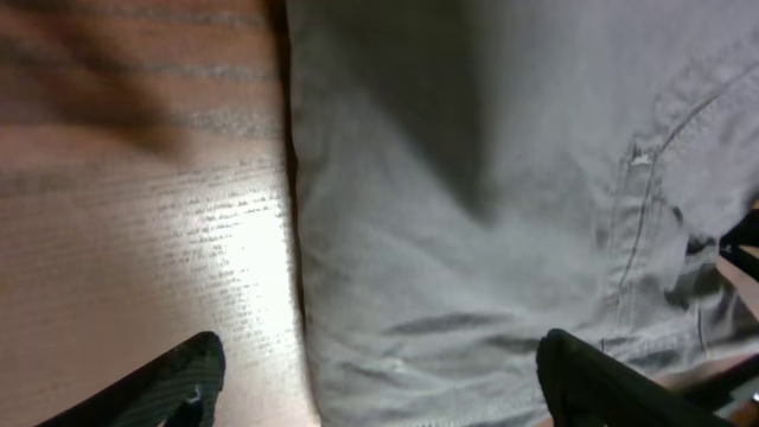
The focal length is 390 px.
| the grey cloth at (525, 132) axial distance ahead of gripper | 0.09 m |
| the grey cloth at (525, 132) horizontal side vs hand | right |
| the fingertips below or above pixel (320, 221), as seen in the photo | below |
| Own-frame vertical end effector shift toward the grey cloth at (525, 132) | up |
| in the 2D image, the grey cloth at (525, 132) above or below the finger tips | above |
